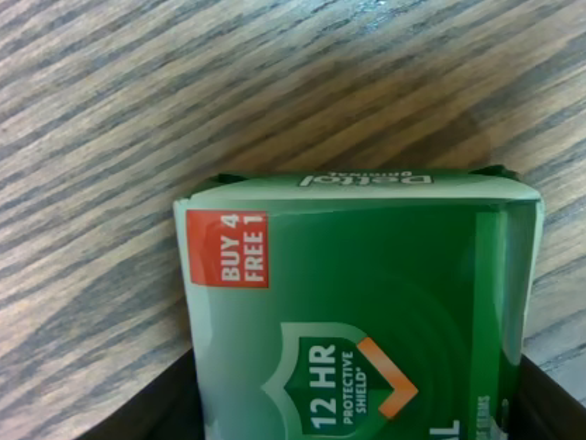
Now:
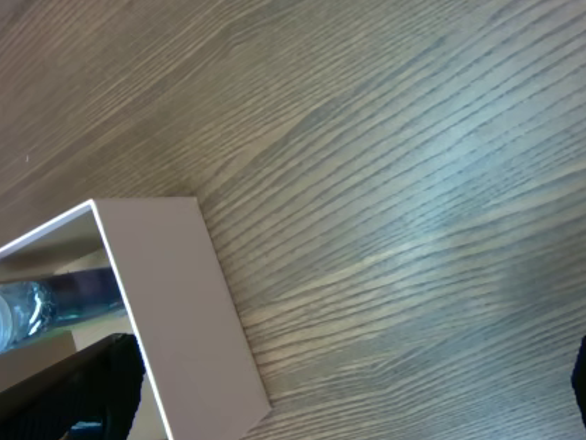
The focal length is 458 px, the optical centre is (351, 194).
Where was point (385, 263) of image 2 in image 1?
out of view
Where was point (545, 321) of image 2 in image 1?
out of view
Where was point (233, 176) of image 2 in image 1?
out of view
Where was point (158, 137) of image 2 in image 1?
out of view
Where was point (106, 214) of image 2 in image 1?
out of view
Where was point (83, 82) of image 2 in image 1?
out of view
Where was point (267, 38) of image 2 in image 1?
out of view
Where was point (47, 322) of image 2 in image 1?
out of view
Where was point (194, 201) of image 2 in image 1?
out of view
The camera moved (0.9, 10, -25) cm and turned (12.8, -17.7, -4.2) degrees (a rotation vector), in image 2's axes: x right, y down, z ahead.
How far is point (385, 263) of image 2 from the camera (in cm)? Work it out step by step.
In image 1: out of view, so can't triangulate
Depth ≈ 33.3 cm
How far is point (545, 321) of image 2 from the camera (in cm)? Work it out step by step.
In image 1: out of view, so can't triangulate
Depth ≈ 29.7 cm
